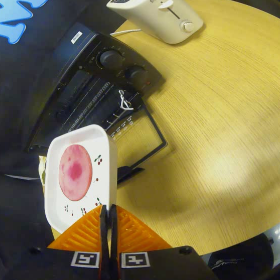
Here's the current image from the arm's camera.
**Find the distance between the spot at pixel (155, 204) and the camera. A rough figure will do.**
25 cm

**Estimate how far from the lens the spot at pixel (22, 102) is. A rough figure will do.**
54 cm

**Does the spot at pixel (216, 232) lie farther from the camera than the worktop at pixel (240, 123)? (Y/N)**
N

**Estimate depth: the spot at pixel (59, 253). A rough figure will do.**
5 cm

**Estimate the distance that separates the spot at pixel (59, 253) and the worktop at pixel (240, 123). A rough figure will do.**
26 cm

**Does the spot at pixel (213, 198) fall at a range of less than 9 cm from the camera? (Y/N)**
N

